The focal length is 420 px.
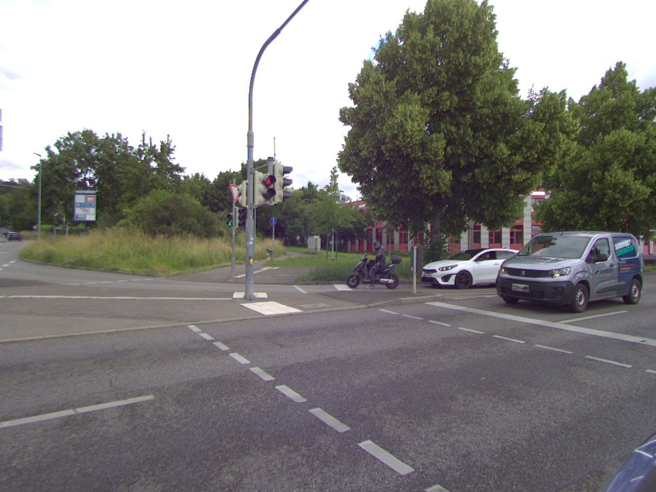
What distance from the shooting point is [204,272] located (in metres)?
19.4

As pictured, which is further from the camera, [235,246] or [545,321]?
[235,246]

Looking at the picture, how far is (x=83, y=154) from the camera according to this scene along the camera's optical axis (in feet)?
125

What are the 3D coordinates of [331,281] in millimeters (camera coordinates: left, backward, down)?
(-156, -16997, 1365)

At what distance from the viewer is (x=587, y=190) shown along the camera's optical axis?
26.1 meters

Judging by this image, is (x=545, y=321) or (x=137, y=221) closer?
(x=545, y=321)

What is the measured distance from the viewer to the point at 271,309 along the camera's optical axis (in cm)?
860

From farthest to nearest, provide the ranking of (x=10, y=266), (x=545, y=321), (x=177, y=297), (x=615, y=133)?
1. (x=615, y=133)
2. (x=10, y=266)
3. (x=177, y=297)
4. (x=545, y=321)

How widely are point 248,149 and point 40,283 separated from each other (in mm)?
8076

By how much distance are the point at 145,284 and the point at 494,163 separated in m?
13.9

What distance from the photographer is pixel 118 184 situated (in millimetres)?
39309

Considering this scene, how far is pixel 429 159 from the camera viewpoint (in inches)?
675

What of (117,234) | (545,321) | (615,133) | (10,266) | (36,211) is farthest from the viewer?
(36,211)

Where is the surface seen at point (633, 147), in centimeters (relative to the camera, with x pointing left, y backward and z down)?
(-1750, -2463, -543)

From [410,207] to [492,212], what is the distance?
144 inches

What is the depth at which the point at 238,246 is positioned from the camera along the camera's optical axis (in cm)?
2802

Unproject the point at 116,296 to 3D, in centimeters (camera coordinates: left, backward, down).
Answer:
(517, -1002, 118)

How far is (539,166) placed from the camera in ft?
54.6

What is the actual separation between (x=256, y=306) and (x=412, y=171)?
10964 millimetres

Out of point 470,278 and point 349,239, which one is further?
point 349,239

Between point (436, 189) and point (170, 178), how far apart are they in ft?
82.5

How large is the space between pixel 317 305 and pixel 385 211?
10439 millimetres

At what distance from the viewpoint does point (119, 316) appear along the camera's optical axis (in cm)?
755
